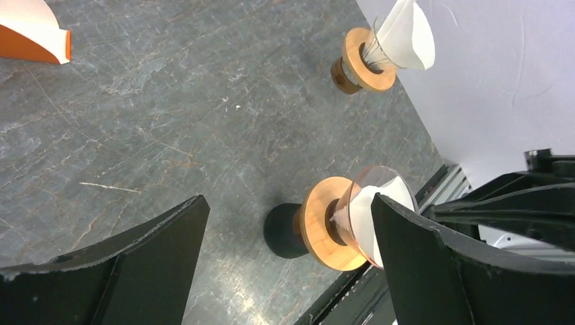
[request] Does point (279,247) lie beyond 20 cm of the camera?
[reply] Yes
[request] In this picture, how far from the camera is point (405,60) in cm? A rough figure will do.
[reply] Approx. 44 cm
[request] Guess how far point (202,282) is from the lens. Use cm. A rough figure will do.
[reply] Approx. 40 cm
[request] Could you estimate how far point (394,221) is from the camera in cm? A rough figure will do.
[reply] Approx. 12 cm
[request] For my depth test, please say which of point (413,123) and point (170,139) is the farther object.
[reply] Point (413,123)
[request] Quick one: depth of point (236,182) in cm? A rough figure will do.
[reply] Approx. 47 cm
[request] how far is point (202,282) from point (279,247) in real life
Use cm. A rough figure will do.
[reply] Approx. 12 cm
